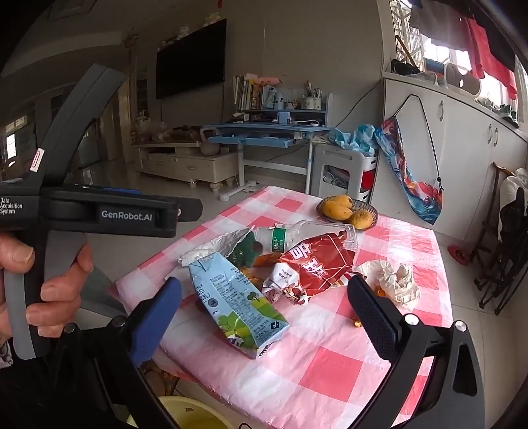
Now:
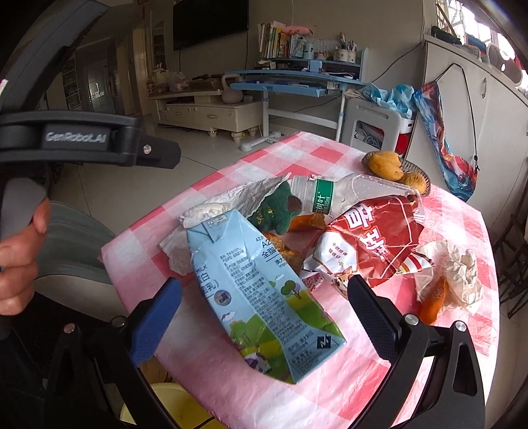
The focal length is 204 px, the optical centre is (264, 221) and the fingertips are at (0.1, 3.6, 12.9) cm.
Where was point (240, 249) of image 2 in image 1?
[221, 275]
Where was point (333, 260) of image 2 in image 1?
[281, 280]
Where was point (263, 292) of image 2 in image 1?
[237, 299]
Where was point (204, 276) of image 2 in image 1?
[201, 290]
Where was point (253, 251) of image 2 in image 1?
[230, 276]
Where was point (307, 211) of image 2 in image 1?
[268, 251]
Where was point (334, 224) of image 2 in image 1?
[283, 257]
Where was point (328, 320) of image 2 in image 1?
[277, 313]
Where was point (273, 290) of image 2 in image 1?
[242, 298]
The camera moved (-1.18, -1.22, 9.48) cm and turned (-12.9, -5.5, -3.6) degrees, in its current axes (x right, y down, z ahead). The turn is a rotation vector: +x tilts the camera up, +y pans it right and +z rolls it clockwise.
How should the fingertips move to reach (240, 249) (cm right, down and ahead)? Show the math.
Match in image 1: (221, 275)
Lens distortion: too large to triangulate
Estimated depth: about 13.8 cm
Right of the camera = (x - centre x) * depth / focal length = (240 - 264) * 13.8 / 204 = -1.6 cm
Down from the camera = (y - centre y) * depth / focal length = (249 - 221) * 13.8 / 204 = 1.9 cm
From the fingertips = (right, down, depth) - fingertips = (-1.6, 1.9, 13.8) - (0.1, 3.6, 12.9) = (-1.7, -1.7, 0.9) cm
Is that point where the fingertips would close? maybe
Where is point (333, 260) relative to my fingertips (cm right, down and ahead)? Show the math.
Match in image 1: (281, 280)
Lens distortion: too large to triangulate
Estimated depth: about 14.7 cm
Right of the camera: about 5.3 cm
Down from the camera: about 3.0 cm
From the fingertips = (right, down, depth) - fingertips = (5.3, 3.0, 14.7) - (0.1, 3.6, 12.9) = (5.2, -0.6, 1.8) cm
Is that point where the fingertips would close? no
